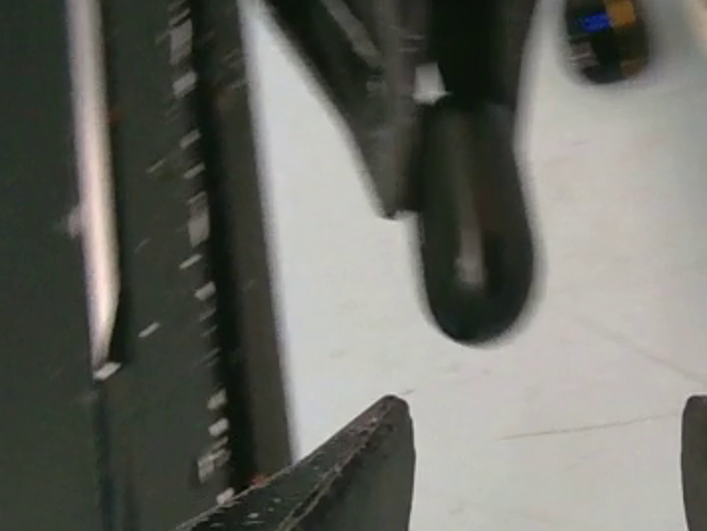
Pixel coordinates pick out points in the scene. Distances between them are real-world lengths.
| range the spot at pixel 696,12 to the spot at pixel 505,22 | 8.4 in |
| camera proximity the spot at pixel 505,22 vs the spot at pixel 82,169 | The spot at pixel 505,22 |
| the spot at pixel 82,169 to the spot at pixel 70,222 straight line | 1.1 in |
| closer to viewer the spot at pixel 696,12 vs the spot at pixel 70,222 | The spot at pixel 696,12 |
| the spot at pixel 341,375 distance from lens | 16.4 in |
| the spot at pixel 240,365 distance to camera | 17.1 in |
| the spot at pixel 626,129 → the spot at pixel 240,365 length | 8.6 in |
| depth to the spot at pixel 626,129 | 15.7 in |
